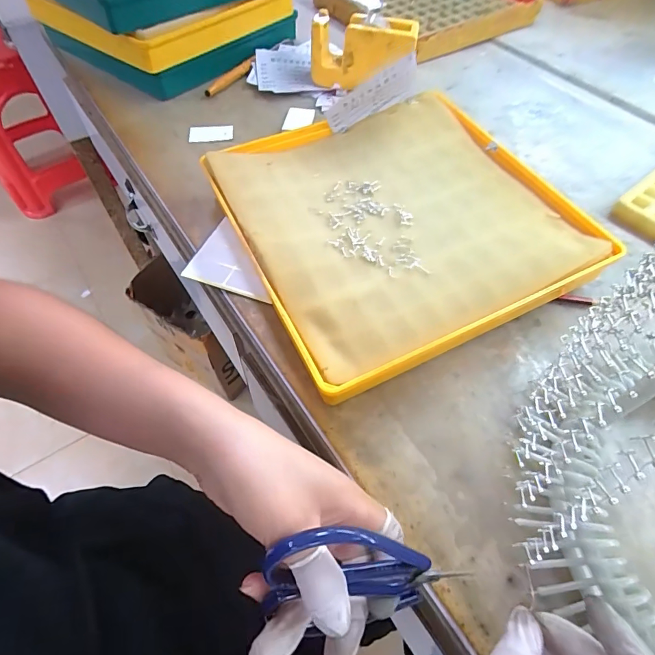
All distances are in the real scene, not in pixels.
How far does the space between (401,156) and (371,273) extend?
14.8cm

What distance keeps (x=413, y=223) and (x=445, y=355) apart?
0.124m

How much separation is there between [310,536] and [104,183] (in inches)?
37.34

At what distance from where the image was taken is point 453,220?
0.348 meters

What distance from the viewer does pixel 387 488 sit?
254mm

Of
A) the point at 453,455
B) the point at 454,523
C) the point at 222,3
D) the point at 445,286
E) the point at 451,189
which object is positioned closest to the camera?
the point at 454,523

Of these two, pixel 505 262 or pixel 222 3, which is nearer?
pixel 505 262

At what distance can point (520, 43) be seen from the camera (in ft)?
2.093

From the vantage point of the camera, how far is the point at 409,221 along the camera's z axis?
1.159 feet

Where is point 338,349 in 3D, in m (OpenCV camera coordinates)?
(0.008, 0.016, 0.282)

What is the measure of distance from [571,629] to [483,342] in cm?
18.5

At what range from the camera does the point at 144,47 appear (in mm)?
457

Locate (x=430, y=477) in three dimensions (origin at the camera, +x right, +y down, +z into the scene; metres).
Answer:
(0.067, 0.098, 0.258)

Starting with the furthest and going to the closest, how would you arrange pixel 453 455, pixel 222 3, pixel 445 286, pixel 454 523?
pixel 222 3 > pixel 445 286 > pixel 453 455 > pixel 454 523

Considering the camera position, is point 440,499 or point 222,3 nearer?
point 440,499

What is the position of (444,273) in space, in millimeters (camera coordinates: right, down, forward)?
(94, -43, 320)

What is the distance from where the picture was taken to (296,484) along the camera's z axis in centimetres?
19.7

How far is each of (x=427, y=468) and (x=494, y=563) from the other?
0.206 ft

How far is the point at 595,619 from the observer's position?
179 mm

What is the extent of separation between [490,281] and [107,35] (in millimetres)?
517

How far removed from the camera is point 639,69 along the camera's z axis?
2.007ft

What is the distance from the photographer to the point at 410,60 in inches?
14.34

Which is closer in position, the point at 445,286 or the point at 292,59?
the point at 445,286
